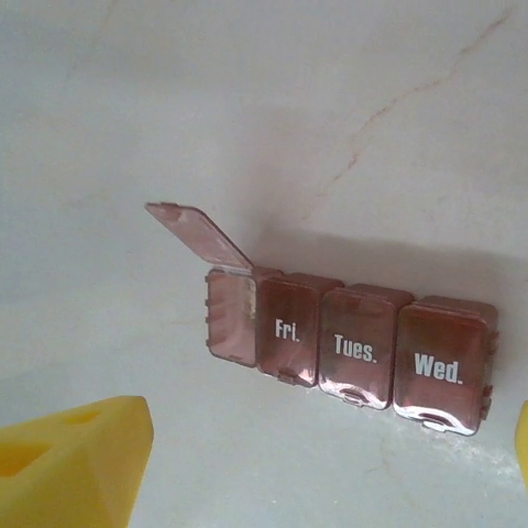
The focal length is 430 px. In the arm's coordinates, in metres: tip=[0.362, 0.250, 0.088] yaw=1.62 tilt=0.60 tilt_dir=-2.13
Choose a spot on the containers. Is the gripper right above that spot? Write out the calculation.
Containers: pixel (352, 341)
Spot straight below the gripper: (410, 351)
Error right in the picture ≈ -0.020 m
Error up in the picture ≈ 0.000 m
Picture right, in the arm's axes = (cos(yaw), sin(yaw)) = (cos(1.62), sin(1.62)) = (-0.049, 0.999)
Picture up, in the arm's axes = (-sin(yaw), cos(yaw)) = (-0.999, -0.049)
Move = error right × picture right + error up × picture up = -0.020 × (-0.049, 0.999) + 0.000 × (-0.999, -0.049) = (0.001, -0.020) m
Goal = tip + move = (0.362, 0.250) + (0.001, -0.020) = (0.363, 0.230) m
Length of the move = √(0.001² + (-0.020)²) = 0.02002 m
Lined up (within 0.02 m)? 0.02002 ≥ 0.02, so no
